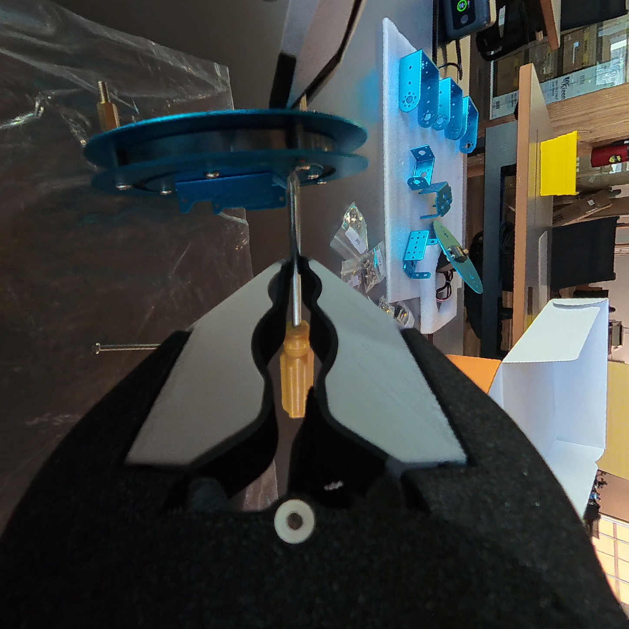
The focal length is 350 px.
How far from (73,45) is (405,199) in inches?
14.04

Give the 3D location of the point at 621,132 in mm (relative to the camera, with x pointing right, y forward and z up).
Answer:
(1670, 1950, 1010)

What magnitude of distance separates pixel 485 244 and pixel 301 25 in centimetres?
128.9

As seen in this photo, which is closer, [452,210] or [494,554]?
[494,554]

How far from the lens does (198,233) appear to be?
8.31 inches

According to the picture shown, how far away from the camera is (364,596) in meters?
0.046

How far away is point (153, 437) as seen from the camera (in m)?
0.068

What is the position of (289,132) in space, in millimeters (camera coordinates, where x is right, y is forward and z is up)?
(-8, 106, 58)

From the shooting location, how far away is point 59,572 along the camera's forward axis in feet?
0.163

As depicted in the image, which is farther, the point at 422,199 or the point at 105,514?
the point at 422,199

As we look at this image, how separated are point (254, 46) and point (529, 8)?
6.368ft

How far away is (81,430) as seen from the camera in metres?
0.068

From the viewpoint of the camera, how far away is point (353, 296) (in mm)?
110

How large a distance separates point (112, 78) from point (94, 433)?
0.601 ft

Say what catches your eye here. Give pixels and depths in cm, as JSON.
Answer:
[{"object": "open white carton", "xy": [550, 377], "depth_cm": 73.3}, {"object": "blue disc", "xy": [225, 151], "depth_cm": 10.2}, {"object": "blue bracket", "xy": [229, 192], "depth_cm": 14.6}, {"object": "white foam tray", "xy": [396, 181], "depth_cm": 40.7}, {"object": "plastic bag", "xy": [17, 196], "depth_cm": 14.1}, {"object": "small screwdriver", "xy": [295, 372], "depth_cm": 14.4}]

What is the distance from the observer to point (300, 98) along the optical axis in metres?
0.113

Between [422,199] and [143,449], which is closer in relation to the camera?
[143,449]

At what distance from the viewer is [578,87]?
3.248m
